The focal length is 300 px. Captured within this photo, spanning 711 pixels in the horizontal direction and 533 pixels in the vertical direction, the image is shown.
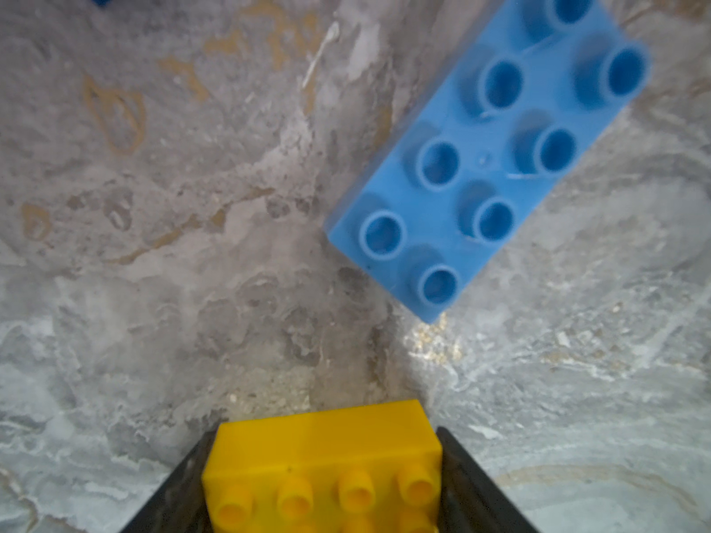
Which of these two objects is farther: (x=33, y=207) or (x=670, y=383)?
(x=670, y=383)

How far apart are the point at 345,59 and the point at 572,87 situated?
0.150ft

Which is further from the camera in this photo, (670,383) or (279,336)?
(670,383)

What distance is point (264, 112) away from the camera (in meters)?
0.07

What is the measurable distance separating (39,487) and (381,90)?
14.9cm

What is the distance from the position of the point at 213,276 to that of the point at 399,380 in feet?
0.20

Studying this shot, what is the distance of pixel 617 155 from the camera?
0.287 ft

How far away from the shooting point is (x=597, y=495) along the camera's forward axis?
0.399 ft

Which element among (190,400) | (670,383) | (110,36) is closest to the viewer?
(110,36)

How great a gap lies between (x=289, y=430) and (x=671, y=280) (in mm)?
122

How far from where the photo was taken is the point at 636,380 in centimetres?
10.9

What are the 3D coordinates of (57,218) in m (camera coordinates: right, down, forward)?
(-0.073, -0.011, 0.066)

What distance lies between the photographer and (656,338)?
10.6cm

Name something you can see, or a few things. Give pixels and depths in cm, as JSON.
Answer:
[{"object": "light blue oblong brick", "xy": [487, 152], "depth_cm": 6.1}, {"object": "yellow oblong lego brick", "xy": [322, 456], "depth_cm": 7.5}]

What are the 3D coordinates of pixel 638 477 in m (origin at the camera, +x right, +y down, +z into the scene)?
(0.106, 0.074, 0.122)

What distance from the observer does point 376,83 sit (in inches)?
2.85

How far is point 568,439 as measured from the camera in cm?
11.2

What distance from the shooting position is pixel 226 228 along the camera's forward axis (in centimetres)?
7.4
